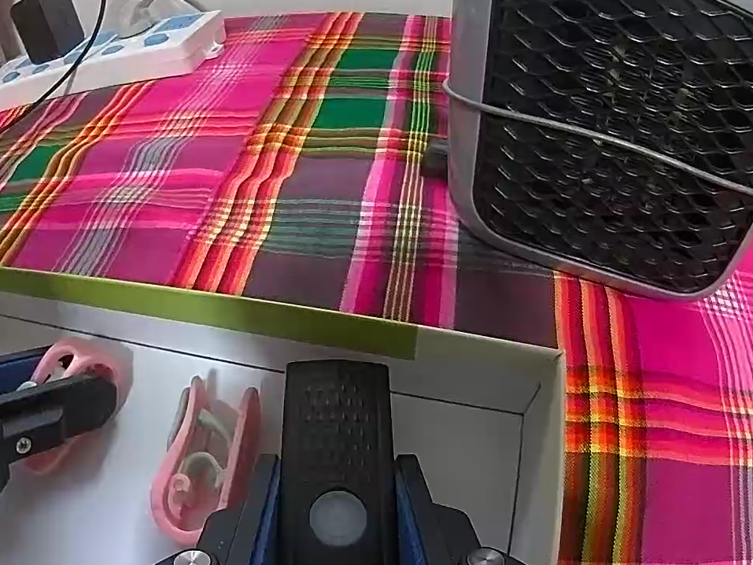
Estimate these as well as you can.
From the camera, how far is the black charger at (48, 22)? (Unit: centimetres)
27.6 cm.
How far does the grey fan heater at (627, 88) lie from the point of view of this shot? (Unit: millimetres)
97 mm.
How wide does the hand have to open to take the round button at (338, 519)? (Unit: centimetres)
1.2 cm.
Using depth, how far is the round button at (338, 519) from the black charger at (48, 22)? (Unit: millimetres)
418 mm.
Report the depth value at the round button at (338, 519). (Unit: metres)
0.101 m.
